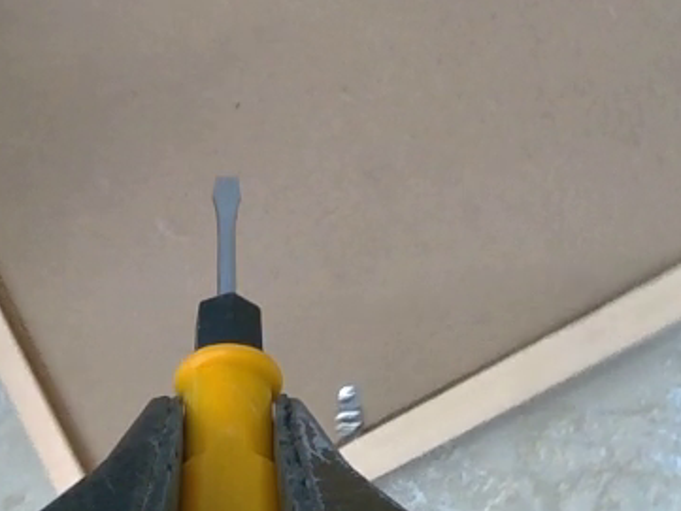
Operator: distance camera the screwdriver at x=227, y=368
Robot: 13.7 centimeters
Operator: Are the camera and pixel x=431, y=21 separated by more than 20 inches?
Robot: no
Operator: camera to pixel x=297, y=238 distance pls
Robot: 30.0 centimeters
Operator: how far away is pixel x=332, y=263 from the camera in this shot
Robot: 29.7 centimeters
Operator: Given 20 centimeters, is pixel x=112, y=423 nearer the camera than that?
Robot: no
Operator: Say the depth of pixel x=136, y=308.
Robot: 31.6 centimeters
